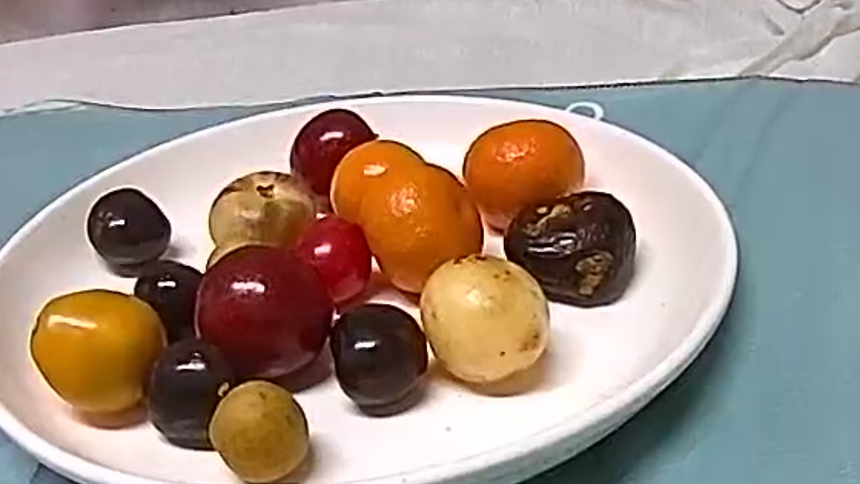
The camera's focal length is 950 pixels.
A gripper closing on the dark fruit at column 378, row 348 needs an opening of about 3 centimetres.
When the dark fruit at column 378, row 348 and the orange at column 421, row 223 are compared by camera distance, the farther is the orange.
